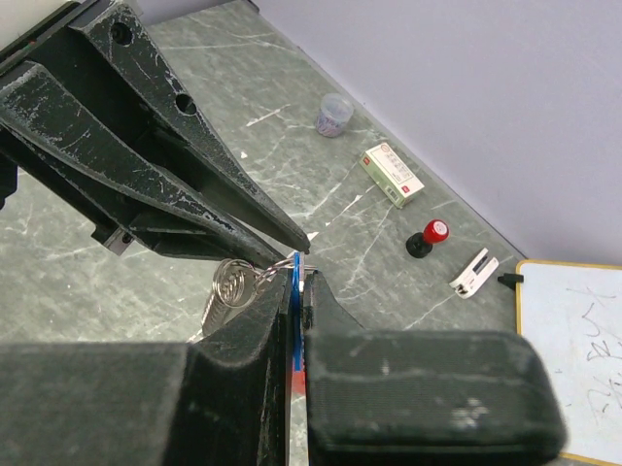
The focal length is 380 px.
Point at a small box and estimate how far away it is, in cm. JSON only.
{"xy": [381, 162], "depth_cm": 66.9}
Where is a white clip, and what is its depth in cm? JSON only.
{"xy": [476, 274], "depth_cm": 63.2}
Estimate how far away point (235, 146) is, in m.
0.639
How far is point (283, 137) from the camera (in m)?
0.677
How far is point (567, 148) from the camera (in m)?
0.582
